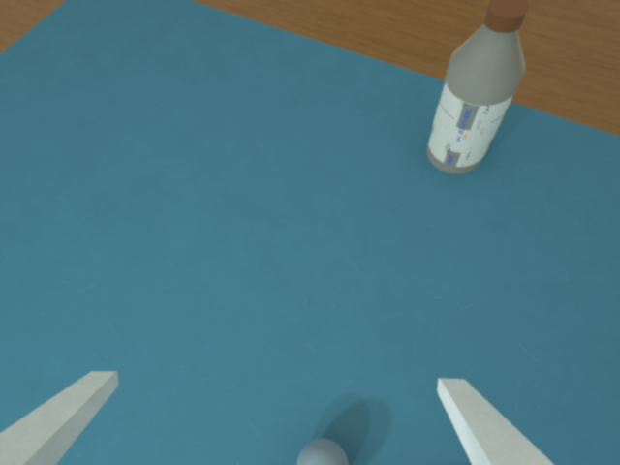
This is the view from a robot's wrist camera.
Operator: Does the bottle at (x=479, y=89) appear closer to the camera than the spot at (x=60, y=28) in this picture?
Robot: Yes.
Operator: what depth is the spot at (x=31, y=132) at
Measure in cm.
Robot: Roughly 55.7 centimetres.
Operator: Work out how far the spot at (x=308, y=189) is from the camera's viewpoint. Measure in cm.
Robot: Roughly 46.8 centimetres.
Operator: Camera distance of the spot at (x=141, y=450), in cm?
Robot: Roughly 35.8 centimetres.
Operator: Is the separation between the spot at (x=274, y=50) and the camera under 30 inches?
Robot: Yes.
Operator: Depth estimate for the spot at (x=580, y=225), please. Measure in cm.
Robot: Roughly 41.4 centimetres.
